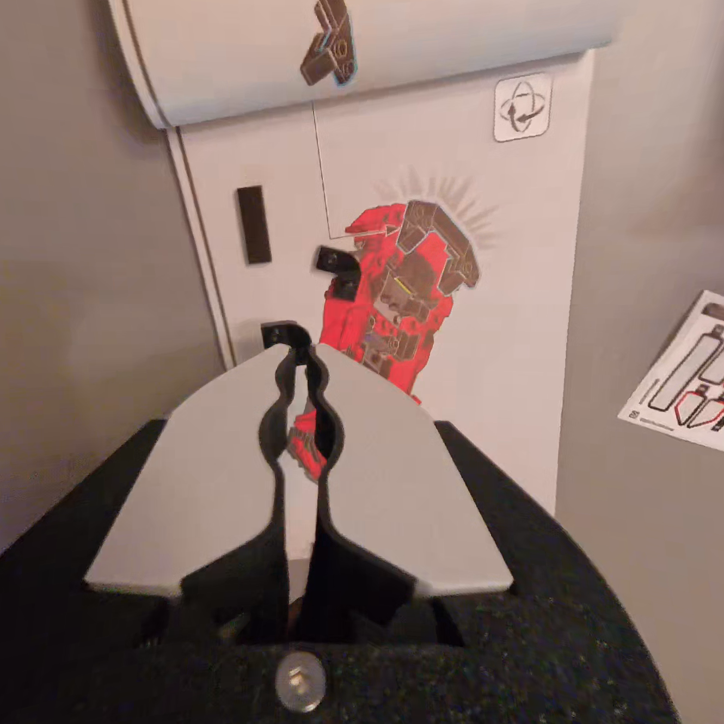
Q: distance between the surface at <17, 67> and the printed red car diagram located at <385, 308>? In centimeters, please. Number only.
13.7
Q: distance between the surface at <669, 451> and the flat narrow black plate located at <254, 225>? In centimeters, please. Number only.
18.5
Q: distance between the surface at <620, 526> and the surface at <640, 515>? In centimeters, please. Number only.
0.9
